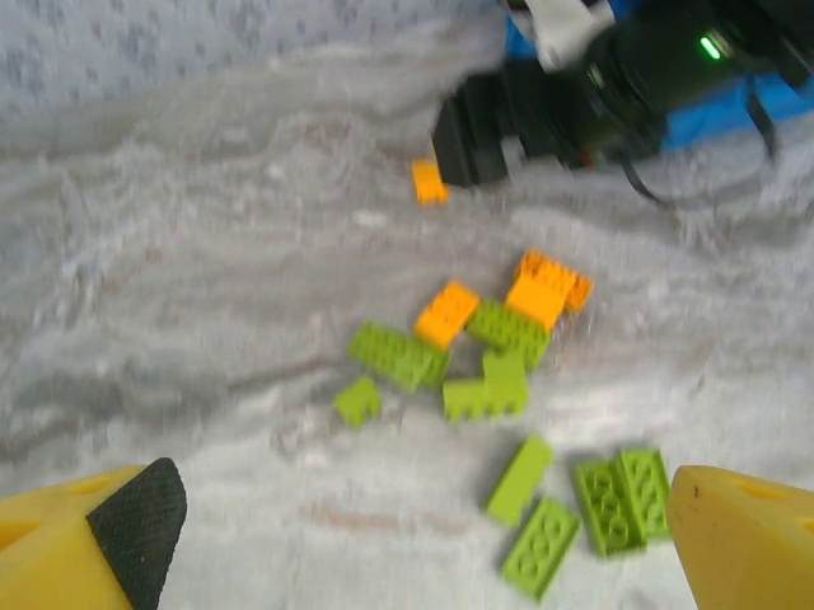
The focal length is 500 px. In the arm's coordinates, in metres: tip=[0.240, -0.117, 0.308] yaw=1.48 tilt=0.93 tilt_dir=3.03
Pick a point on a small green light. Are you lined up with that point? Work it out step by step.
Small green light: pixel (711, 48)
Where the gripper would land if lowered straight down: (410, 548)
Gap right in the picture ≈ 0.117 m
Gap up in the picture ≈ 0.170 m
Picture right, in the arm's axes = (cos(yaw), sin(yaw)) = (cos(1.48), sin(1.48)) = (0.091, 0.996)
Picture up, in the arm's axes = (-sin(yaw), cos(yaw)) = (-0.996, 0.091)
Move = gap right · picture right + gap up · picture up = 0.117 · (0.091, 0.996) + 0.170 · (-0.996, 0.091) = (-0.159, 0.132) m
New position = tip + move = (0.240, -0.117) + (-0.159, 0.132) = (0.081, 0.015) m
Length of the move = √((-0.159)² + 0.132²) = 0.207 m
Lined up (within 0.02 m)? 0.207 ≥ 0.02, so no
